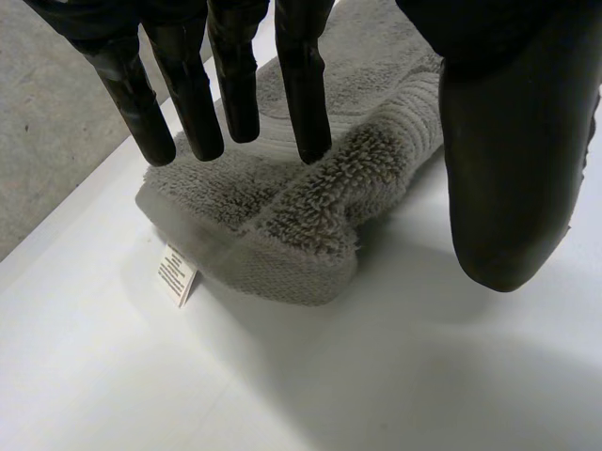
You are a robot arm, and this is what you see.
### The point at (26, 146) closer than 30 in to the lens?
Yes

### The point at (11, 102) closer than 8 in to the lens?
No

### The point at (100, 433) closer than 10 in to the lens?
Yes

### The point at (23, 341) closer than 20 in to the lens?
Yes

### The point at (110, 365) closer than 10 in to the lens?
Yes

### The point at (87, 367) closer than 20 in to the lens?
Yes

